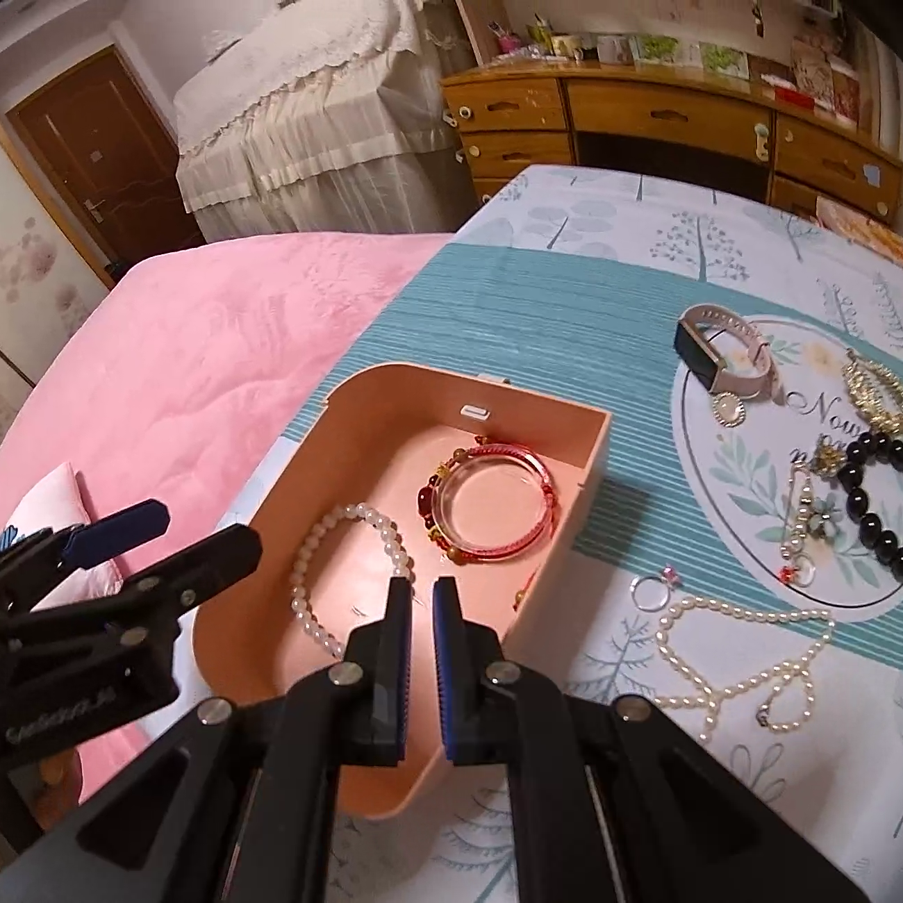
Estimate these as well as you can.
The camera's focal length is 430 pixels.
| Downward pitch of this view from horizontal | 53° |
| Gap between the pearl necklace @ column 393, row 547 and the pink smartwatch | 7.0 in |
